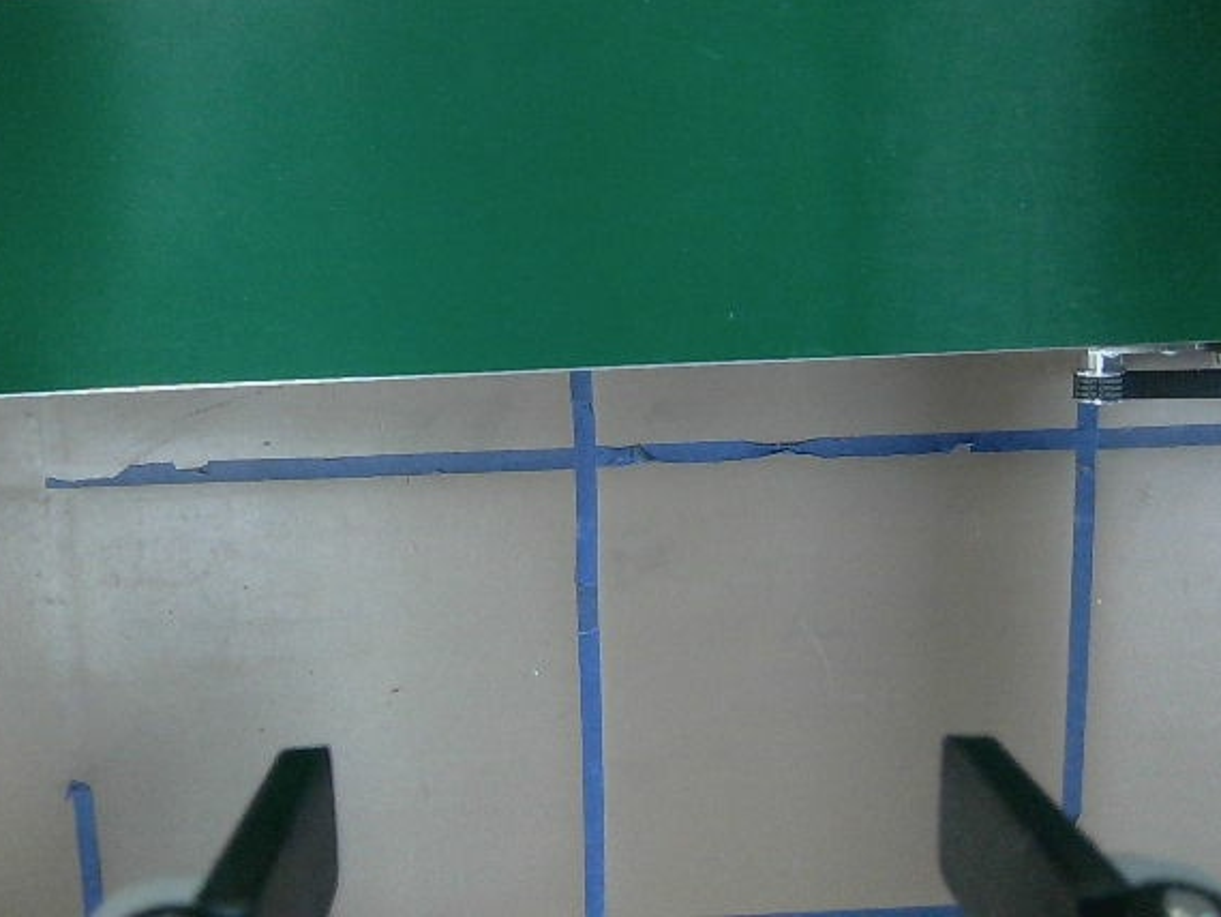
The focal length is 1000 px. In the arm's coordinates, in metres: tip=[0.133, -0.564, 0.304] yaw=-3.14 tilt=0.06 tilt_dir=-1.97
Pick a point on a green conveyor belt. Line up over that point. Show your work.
Green conveyor belt: at (275, 183)
Spot straight below the gripper: (569, 489)
Error right in the picture: about -0.113 m
Error up in the picture: about 0.132 m
Picture right, in the arm's axes = (cos(yaw), sin(yaw)) = (cos(-3.14), sin(-3.14)) = (-1.000, -0.002)
Picture up, in the arm's axes = (-sin(yaw), cos(yaw)) = (0.002, -1.000)
Move = error right * picture right + error up * picture up = -0.113 * (-1.000, -0.002) + 0.132 * (0.002, -1.000) = (0.113, -0.132) m
Target = tip + move = (0.133, -0.564) + (0.113, -0.132) = (0.246, -0.696) m
Length of the move = sqrt(0.113^2 + (-0.132)^2) = 0.174 m
Lined up before the move (within 0.02 m)? 0.174 >= 0.02, so no
